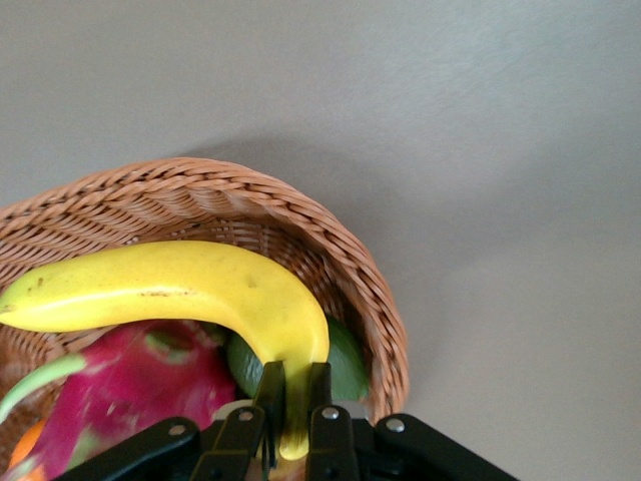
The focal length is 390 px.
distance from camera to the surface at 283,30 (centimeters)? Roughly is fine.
25 cm, roughly.
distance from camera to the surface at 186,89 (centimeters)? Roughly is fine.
26 cm, roughly.
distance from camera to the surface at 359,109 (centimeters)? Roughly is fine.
26 cm, roughly.
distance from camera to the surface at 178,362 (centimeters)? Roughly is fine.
22 cm, roughly.
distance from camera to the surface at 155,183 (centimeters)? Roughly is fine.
21 cm, roughly.
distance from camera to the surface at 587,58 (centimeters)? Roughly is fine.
24 cm, roughly.
